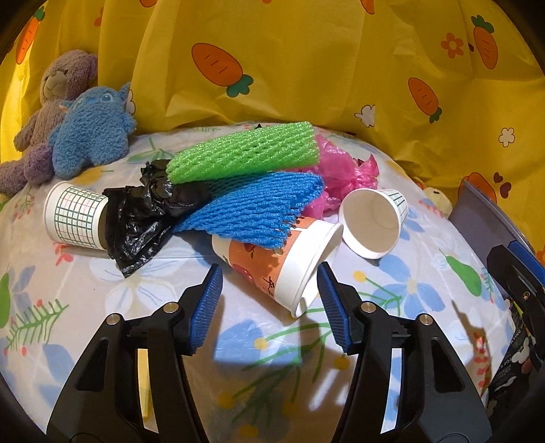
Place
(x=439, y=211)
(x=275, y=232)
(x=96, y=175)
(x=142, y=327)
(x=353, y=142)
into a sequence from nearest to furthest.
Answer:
(x=142, y=327) < (x=275, y=232) < (x=96, y=175) < (x=439, y=211) < (x=353, y=142)

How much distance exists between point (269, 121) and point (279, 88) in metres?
0.083

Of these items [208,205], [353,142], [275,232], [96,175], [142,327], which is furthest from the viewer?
[353,142]

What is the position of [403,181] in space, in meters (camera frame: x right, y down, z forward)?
(0.260, -0.068, 0.338)

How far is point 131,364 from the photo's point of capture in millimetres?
51

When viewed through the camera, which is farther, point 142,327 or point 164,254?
point 164,254

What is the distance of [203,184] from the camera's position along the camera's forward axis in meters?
0.167

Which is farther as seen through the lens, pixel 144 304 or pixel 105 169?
pixel 105 169

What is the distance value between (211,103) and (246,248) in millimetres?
411

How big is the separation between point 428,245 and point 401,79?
18.01 inches

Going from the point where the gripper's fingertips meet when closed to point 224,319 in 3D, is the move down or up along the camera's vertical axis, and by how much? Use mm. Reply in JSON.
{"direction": "down", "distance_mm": 39}

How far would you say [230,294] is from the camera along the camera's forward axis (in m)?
0.152

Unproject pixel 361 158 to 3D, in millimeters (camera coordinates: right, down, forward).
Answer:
(178, -114, 365)

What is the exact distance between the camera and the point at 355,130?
0.440 m

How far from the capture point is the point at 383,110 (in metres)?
0.410

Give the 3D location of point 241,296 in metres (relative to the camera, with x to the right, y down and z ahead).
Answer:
(-0.022, 0.061, 0.152)

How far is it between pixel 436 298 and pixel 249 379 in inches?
7.93

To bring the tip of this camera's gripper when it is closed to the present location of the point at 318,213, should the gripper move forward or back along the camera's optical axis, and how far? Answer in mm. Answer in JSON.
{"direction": "forward", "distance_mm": 45}

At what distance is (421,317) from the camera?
2.38 inches

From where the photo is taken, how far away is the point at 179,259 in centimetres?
17.0

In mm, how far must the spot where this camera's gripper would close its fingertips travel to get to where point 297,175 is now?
69

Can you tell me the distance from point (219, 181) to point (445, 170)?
0.724m

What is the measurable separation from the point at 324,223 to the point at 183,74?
414 mm

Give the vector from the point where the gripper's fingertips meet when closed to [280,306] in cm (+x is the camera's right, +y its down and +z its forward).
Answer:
(0.9, 3.4, 1.7)

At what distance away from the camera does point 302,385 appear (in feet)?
0.328

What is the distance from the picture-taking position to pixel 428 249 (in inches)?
8.46
